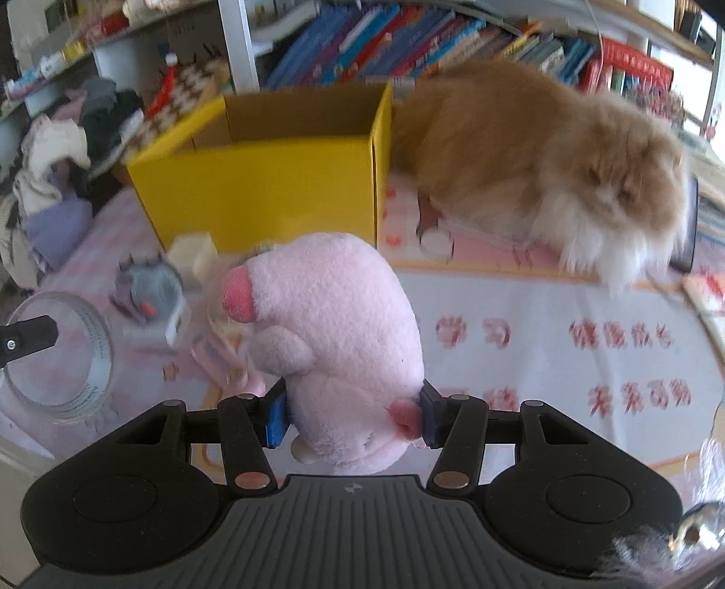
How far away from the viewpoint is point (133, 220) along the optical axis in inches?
15.82

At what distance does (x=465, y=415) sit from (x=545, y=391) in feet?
0.569

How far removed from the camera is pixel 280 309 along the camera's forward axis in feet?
0.372

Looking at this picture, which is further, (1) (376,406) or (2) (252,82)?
(2) (252,82)

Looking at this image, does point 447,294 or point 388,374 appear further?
point 447,294

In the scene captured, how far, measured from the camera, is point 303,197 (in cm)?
26.3

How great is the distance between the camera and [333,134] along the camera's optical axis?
1.367 ft

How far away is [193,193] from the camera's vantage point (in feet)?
0.892

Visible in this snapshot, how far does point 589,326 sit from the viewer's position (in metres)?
0.244

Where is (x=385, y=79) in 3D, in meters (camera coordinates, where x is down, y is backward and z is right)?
(-0.404, -0.518, 0.062)

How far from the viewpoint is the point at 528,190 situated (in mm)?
300

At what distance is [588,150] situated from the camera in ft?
0.760

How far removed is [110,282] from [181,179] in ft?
0.548

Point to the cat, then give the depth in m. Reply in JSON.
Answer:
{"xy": [544, 168], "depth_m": 0.280}

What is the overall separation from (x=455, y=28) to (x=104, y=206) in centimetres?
68.1

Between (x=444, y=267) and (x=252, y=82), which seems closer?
(x=444, y=267)

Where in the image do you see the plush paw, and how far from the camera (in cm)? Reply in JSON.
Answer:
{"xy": [281, 350], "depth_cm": 11.1}

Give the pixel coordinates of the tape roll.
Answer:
(59,354)

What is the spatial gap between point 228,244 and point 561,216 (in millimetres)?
328

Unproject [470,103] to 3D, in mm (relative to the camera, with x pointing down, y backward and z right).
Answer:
(-217, -308, 130)
